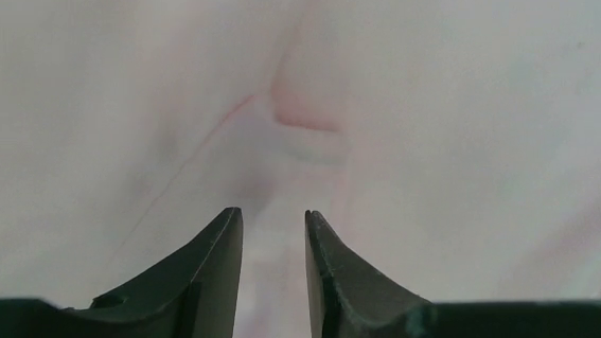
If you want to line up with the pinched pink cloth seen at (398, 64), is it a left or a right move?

For the pinched pink cloth, it's right.

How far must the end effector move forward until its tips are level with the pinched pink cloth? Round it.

Roughly 7 cm.

